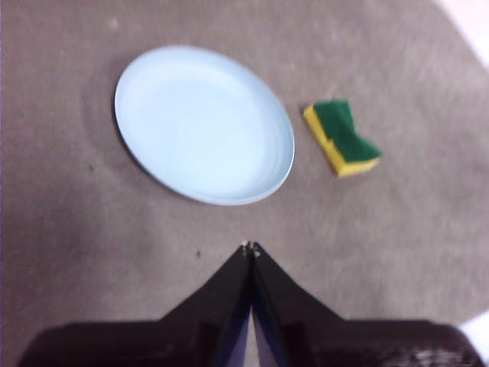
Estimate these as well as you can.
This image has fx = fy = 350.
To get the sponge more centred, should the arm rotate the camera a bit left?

no

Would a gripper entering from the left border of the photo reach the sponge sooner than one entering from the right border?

no

